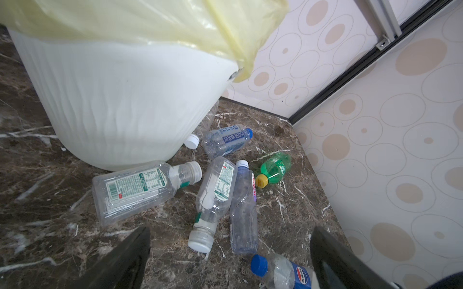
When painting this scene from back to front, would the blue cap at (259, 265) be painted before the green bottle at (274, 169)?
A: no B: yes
A
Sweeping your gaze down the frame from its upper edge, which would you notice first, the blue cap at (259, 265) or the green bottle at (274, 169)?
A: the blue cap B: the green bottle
B
